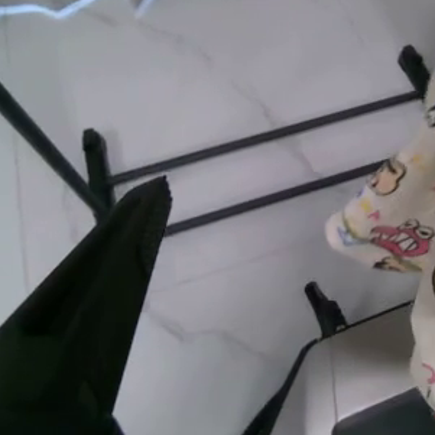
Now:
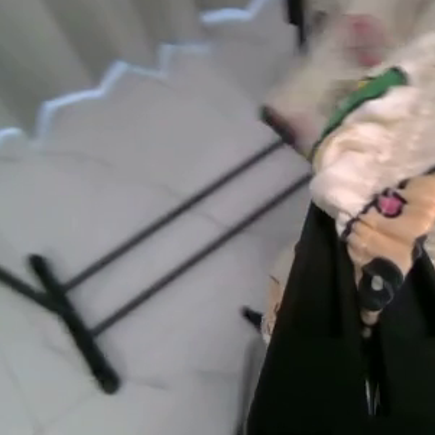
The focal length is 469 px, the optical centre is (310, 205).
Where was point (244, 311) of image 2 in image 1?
[309, 285]
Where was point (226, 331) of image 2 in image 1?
[276, 301]
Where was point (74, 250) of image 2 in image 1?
[136, 142]
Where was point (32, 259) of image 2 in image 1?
[89, 135]
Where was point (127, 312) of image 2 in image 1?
[171, 234]
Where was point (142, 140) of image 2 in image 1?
[253, 44]
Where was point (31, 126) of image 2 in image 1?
out of view
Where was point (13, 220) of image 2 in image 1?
[86, 87]
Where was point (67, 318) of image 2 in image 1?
[102, 217]
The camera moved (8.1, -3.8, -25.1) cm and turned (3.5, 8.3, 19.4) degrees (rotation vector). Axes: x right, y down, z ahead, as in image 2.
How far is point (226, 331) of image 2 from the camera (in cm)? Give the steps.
In image 1: (276, 301)
Lens distortion: small
Corrected for the turn = (276, 301) rotated by (-3.5, -8.3, -19.4) degrees = (247, 350)
Shift in x = 247 - 226 = 21 px
Pixels from centre = 247 - 310 = -63 px
Depth = (focal length × move right - pixels from centre × move ahead) / shift = (469 × 8.1 - (-63) × (-25.1)) / 21 = (3798.9 - 1581.3) / 21 = 2217.6 / 21 = 105.6 cm
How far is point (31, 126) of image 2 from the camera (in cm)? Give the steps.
In image 1: out of view, so can't triangulate
Depth ≈ 133.5 cm
